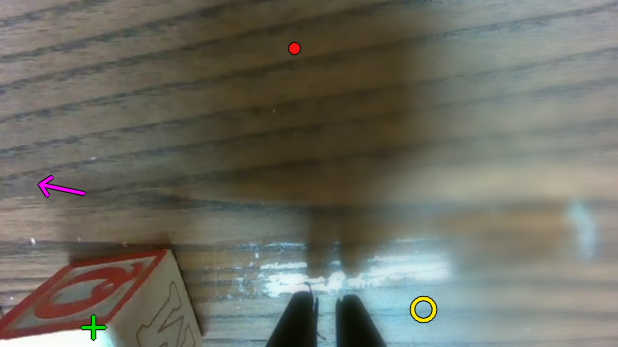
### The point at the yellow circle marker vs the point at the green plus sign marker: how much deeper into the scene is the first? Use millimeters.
Just about 25 millimetres.

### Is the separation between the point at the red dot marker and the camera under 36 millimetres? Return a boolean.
false

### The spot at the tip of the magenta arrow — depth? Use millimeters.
Close to 107 millimetres.

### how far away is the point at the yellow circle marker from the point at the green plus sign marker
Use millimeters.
It comes to 76 millimetres.

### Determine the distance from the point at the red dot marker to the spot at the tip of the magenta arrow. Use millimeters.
Just about 72 millimetres.

